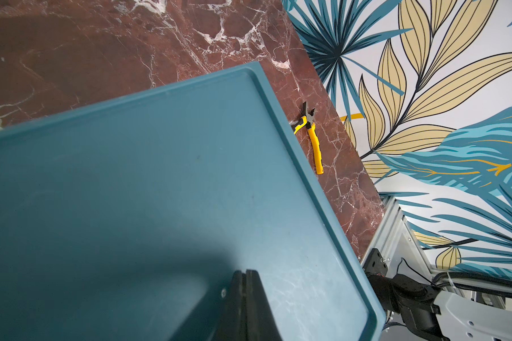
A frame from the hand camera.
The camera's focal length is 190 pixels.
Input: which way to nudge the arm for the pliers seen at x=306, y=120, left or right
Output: The pliers seen at x=306, y=120? right.
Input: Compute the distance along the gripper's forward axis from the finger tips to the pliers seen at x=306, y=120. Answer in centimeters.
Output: About 41.6 cm along the axis.
